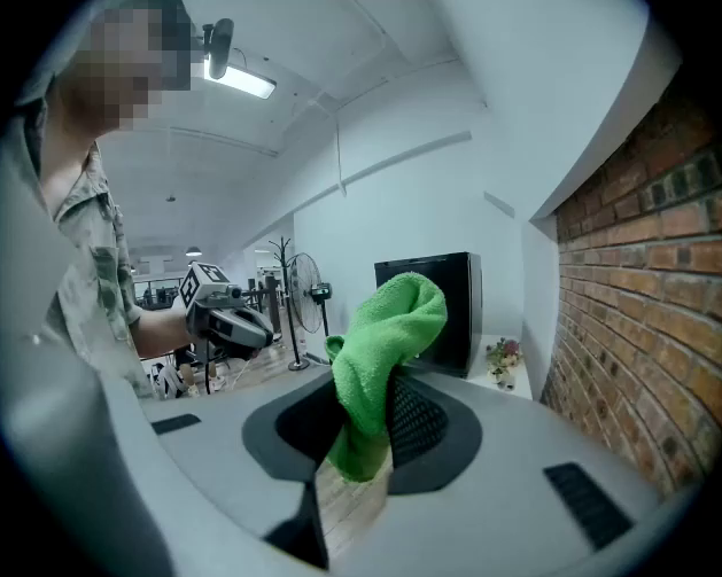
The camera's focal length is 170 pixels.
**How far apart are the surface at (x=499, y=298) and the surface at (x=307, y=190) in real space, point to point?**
Close to 230.1 cm.

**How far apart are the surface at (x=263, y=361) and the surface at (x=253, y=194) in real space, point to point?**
Close to 338.0 cm.

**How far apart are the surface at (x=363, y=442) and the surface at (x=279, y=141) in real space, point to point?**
Close to 353.3 cm.

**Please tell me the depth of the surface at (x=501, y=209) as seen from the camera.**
85.9 cm from the camera.

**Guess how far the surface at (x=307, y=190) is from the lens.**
The surface at (x=307, y=190) sits about 197.4 cm away.

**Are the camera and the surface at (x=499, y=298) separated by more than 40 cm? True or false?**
True

